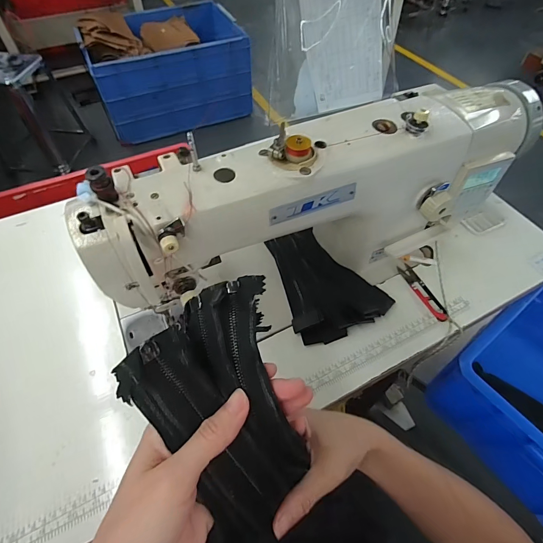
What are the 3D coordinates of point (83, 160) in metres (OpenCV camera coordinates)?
(-1.122, -0.666, 2.012)

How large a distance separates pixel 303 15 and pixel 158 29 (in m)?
1.94

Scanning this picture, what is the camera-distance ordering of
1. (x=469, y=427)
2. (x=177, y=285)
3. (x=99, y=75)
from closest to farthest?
(x=177, y=285) < (x=469, y=427) < (x=99, y=75)

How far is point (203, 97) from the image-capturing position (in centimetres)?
191.8

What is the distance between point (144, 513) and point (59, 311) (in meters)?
0.42

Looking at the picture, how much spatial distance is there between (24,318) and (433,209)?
0.59 meters

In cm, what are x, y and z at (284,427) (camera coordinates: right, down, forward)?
(0.8, 9.7, 21.2)

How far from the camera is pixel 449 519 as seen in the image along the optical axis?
306mm

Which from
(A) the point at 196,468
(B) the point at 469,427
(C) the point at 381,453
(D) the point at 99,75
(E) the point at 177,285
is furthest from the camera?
(D) the point at 99,75

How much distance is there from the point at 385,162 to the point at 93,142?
7.134 feet

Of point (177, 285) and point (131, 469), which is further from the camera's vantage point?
point (177, 285)

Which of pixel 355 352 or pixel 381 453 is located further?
pixel 355 352

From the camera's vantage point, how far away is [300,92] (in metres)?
0.64

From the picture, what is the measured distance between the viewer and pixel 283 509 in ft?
0.78

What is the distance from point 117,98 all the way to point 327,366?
1.96m

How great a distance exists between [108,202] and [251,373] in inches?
8.12

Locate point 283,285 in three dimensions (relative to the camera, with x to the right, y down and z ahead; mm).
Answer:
(19, 20, 512)

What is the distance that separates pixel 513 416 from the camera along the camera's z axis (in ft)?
1.49

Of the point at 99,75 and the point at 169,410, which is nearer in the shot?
the point at 169,410

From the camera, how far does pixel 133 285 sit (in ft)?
1.10

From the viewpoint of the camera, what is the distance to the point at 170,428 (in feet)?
0.65

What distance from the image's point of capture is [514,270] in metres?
0.54

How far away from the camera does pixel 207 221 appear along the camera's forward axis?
31.8 centimetres
